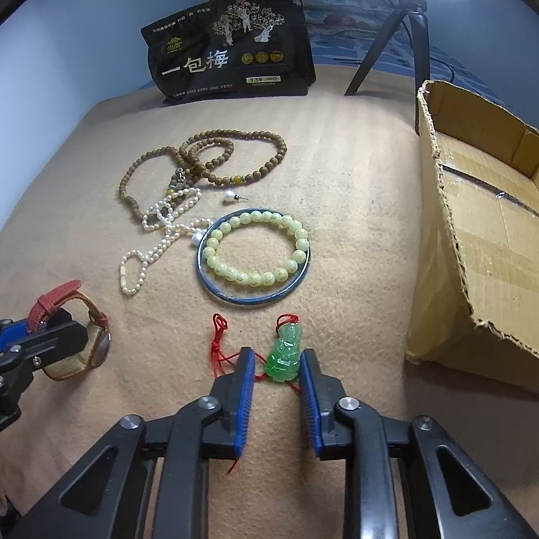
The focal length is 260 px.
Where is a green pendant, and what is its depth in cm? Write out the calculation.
Position in the image: (281, 367)
Opposite edges: (280, 381), (286, 323)
Span in the image = sqrt((286 - 280)**2 + (381 - 323)**2) = 58 px
Physical span ~ 2.9 cm
Distance = focal length * physical span / span in the image = 260 * 2.9 / 58 = 13.0 cm
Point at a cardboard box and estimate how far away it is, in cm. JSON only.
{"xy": [477, 246], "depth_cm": 13.0}
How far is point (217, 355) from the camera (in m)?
0.129
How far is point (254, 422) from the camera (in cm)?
11.2
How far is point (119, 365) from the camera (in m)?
0.133
